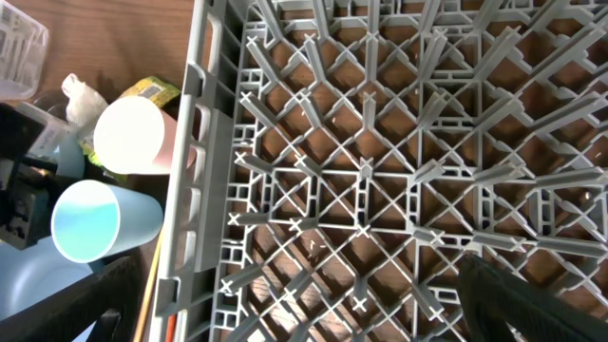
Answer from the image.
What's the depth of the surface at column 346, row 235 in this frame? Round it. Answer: about 32cm
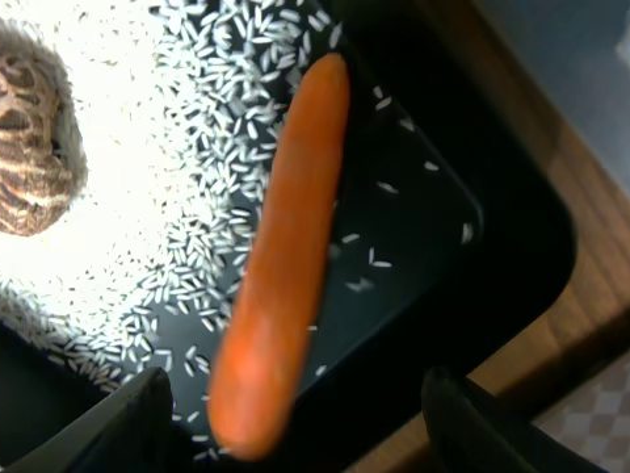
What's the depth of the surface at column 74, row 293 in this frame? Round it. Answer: about 16cm
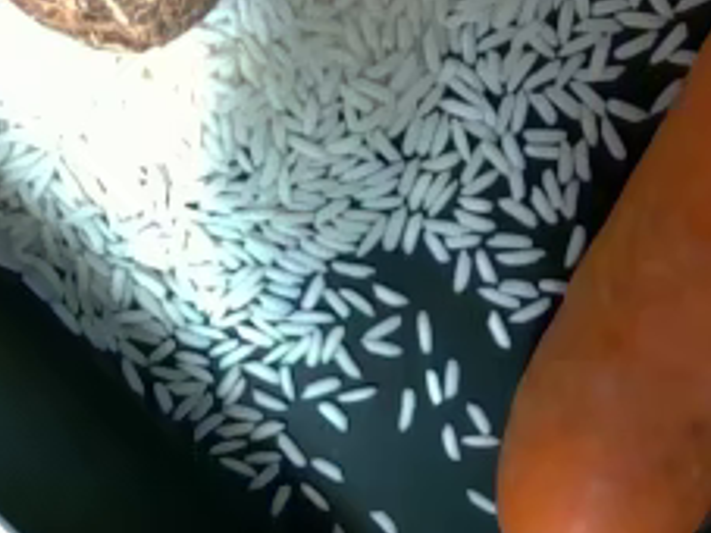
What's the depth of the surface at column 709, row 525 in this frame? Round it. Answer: about 18cm
